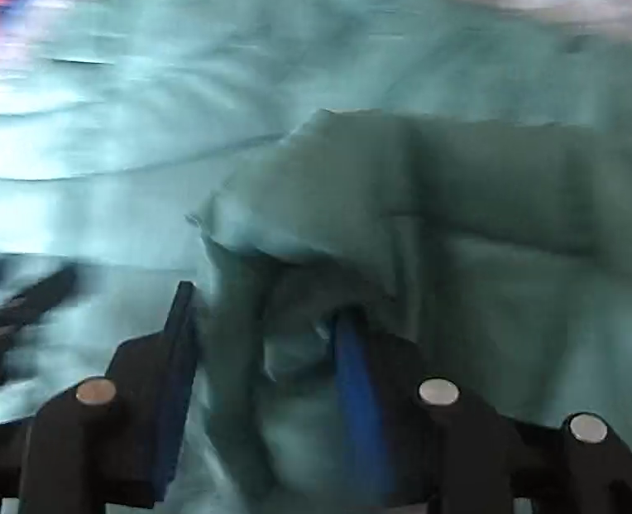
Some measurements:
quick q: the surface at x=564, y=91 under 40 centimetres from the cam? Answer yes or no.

Yes

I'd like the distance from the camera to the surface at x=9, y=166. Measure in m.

I'd say 0.374 metres.

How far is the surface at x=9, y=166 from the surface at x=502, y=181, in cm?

The distance is about 39.8 centimetres.

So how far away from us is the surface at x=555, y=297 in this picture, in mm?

Somewhere near 156 millimetres.

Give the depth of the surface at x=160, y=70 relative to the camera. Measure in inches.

That's 11.2 inches.

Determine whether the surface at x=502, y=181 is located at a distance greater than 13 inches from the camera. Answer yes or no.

No

